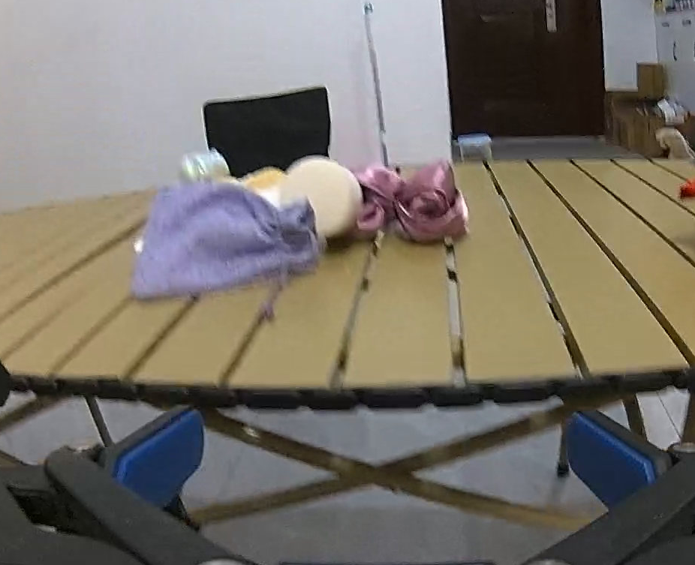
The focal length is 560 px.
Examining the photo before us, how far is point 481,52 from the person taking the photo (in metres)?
3.821

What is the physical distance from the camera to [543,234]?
0.442 m

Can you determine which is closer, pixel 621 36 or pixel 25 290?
pixel 25 290

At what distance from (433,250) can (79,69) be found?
6.947 feet

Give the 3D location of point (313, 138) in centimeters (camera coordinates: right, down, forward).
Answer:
(-9.5, -38.9, 147.7)

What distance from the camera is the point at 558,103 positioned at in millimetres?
3859

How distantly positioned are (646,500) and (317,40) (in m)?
1.971

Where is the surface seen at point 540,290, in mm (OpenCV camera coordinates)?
(122, 5, 339)

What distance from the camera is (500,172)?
2.210 feet

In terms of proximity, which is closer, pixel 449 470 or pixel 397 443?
pixel 449 470

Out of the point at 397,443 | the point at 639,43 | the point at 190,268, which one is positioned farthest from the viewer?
the point at 639,43

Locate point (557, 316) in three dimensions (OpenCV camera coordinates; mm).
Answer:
(121, 20, 307)

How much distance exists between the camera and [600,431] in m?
0.110

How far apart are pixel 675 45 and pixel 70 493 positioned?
430.0cm

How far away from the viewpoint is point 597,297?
320 mm

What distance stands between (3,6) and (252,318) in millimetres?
2491

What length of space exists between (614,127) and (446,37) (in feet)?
4.649

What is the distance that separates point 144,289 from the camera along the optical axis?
39.0cm

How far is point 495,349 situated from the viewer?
279 millimetres

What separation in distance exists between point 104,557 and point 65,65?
2425mm

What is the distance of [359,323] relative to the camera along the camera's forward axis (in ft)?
1.079

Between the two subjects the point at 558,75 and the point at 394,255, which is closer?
the point at 394,255

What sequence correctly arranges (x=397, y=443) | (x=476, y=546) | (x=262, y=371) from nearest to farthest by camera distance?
(x=262, y=371) → (x=476, y=546) → (x=397, y=443)
